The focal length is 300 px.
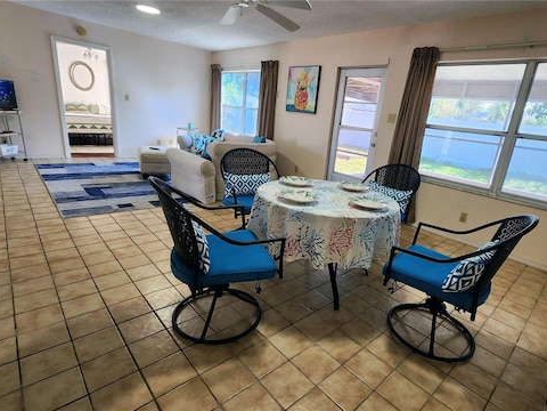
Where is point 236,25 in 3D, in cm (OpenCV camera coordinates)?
(-49, -253, 436)

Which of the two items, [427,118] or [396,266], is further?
[427,118]

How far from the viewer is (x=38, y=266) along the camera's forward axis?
7.81ft

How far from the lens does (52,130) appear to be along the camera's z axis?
575 cm

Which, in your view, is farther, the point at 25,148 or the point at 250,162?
the point at 25,148

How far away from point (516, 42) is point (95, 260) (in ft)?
13.6

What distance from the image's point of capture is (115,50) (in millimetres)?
5940

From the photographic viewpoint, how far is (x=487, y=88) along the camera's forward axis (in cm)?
296

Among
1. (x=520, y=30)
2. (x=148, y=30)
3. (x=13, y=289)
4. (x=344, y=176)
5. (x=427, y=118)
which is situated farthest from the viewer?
(x=148, y=30)

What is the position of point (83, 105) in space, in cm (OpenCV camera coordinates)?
(-448, -239, 780)

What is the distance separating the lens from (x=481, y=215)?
10.0 feet

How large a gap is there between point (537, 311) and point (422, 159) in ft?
6.52

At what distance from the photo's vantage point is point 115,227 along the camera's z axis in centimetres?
311

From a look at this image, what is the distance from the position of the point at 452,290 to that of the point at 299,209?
3.02ft

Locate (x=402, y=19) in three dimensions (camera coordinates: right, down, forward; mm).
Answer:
(1445, -2053, 3229)

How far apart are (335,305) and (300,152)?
341 centimetres

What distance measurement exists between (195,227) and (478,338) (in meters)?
1.83

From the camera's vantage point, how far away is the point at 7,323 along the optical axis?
181 centimetres

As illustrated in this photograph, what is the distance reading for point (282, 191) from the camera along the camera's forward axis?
212cm

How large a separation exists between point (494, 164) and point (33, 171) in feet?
20.1

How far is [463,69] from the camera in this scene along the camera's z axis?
3090 millimetres

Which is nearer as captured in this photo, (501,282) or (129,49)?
(501,282)

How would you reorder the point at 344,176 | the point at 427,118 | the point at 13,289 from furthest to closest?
the point at 344,176, the point at 427,118, the point at 13,289
